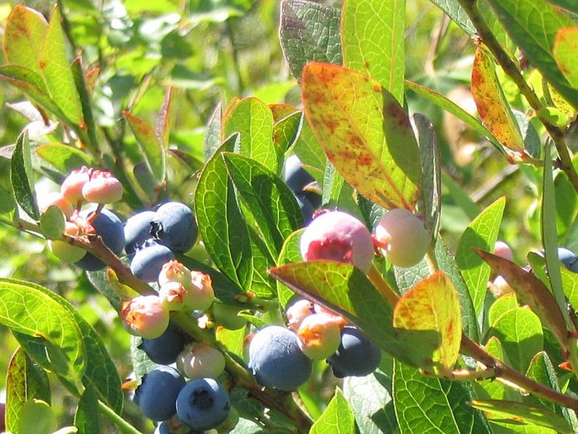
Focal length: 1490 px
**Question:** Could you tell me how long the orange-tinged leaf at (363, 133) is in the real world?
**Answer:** ~1.1 in

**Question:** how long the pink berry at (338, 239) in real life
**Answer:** ~0.4 in

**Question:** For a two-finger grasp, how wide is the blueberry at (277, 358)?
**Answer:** ~0.5 in

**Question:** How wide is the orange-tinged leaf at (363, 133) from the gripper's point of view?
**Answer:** ~0.5 in

